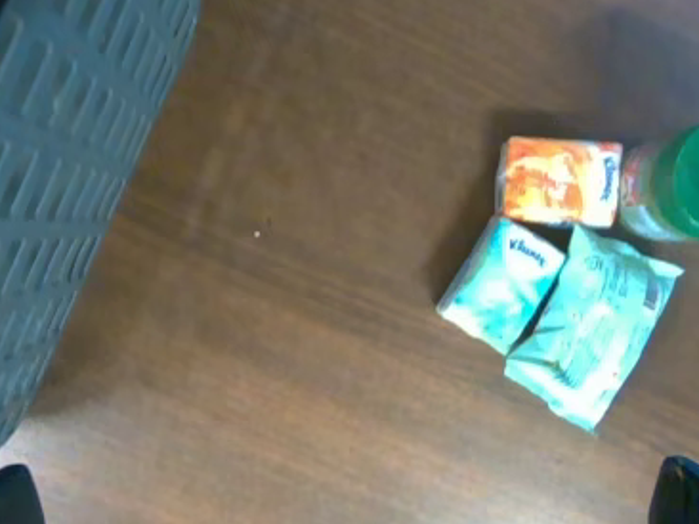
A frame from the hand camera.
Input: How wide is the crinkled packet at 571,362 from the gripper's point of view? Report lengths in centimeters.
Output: 6.3 centimeters
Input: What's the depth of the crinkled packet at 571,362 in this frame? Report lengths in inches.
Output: 15.1 inches
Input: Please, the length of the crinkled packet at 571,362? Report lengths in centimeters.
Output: 11.3 centimeters
